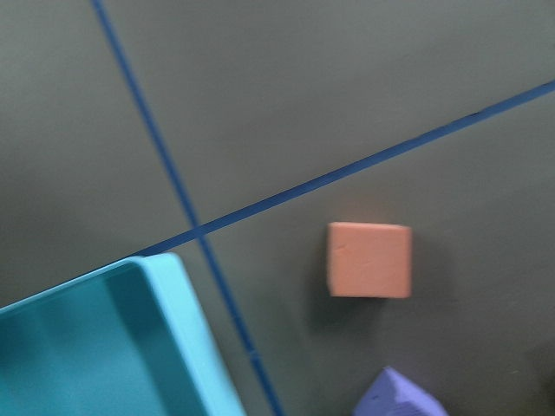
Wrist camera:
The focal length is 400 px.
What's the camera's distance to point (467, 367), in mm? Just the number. 393
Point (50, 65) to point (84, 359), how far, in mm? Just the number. 293
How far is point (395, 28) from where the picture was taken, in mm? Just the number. 380
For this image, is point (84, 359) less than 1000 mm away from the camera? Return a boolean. true
